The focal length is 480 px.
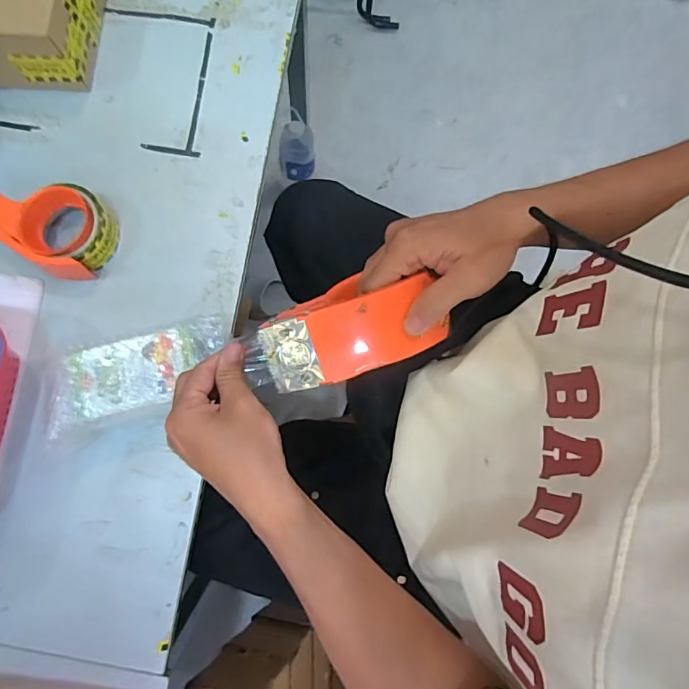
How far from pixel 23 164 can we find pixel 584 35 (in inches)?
64.43

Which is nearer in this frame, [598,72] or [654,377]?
[654,377]

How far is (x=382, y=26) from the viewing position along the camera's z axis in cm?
140.9

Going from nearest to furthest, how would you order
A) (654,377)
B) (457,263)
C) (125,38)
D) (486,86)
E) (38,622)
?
(654,377), (457,263), (38,622), (125,38), (486,86)

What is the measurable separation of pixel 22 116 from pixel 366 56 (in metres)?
1.13

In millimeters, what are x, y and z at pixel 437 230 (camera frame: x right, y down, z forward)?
(67, -84, 348)

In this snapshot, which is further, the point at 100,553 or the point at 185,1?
the point at 185,1

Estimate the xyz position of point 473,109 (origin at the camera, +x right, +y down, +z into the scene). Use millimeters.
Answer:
(384, -707, 1402)

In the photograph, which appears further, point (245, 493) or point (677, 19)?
point (677, 19)

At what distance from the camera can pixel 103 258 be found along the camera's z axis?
0.53 metres

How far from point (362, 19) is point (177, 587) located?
156.2cm

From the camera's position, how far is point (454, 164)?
4.523ft

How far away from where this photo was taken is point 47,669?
1.625ft

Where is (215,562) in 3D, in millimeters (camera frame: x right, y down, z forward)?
(-152, 252, 571)

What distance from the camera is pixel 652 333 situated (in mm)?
235

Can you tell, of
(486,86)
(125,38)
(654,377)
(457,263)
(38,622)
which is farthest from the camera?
(486,86)

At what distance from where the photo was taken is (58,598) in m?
0.50

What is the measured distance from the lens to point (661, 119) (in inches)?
55.83

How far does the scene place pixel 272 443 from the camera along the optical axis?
0.36 metres

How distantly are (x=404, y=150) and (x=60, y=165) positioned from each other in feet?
3.38

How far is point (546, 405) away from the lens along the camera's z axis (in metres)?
0.31

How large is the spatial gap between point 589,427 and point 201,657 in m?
1.17

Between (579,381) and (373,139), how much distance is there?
4.103ft
